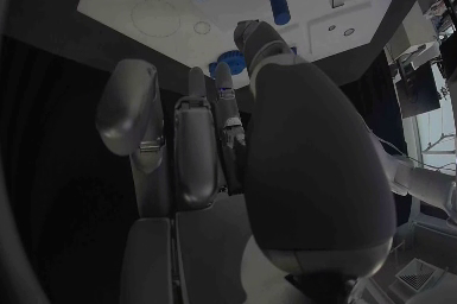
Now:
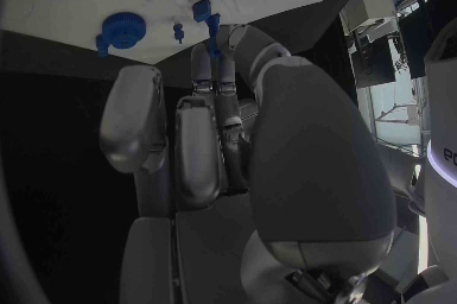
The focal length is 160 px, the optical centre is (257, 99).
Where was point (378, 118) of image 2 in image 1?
[425, 149]
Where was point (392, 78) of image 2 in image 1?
[437, 105]
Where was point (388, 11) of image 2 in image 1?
[429, 36]
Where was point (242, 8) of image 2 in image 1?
[314, 52]
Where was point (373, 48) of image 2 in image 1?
[417, 75]
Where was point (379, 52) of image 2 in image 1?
[423, 79]
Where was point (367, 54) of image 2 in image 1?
[411, 81]
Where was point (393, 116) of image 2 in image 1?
[441, 147]
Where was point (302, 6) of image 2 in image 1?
[354, 48]
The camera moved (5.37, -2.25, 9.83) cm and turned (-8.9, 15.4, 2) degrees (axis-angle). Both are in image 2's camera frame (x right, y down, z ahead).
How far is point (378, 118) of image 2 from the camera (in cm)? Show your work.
In image 1: (425, 149)
Lens distortion: too large to triangulate
Depth ≈ 338.4 cm
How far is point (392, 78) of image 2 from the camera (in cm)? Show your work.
In image 1: (437, 105)
Lens distortion: too large to triangulate
Depth ≈ 117.7 cm
